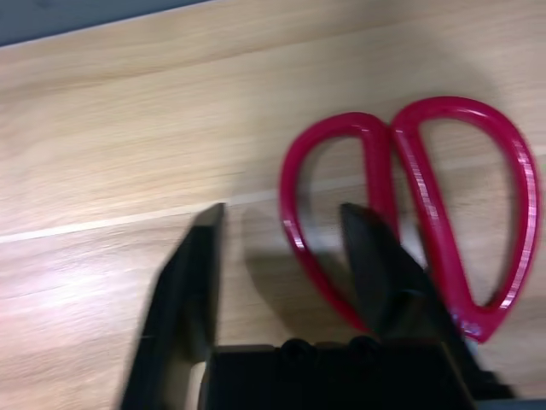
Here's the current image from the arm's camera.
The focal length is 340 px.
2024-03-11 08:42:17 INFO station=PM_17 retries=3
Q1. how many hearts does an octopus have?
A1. an octopus has three hearts.

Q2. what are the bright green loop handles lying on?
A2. the loop handles are actually red, and they're lying on a light wood-look surface.

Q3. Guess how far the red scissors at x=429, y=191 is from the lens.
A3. 12.8 cm

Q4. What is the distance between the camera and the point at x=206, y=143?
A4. 15.6 cm

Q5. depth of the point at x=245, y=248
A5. 14.8 cm

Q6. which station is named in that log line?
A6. PM_17

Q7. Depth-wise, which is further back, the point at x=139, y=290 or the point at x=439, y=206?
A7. The point at x=139, y=290

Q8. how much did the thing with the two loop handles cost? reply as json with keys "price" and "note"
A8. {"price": null, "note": "can't tell the price from a photo"}

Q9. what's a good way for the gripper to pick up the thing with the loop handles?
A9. close the jaws gently around one side of a loop and lift slowly so it doesn't swing or slip.

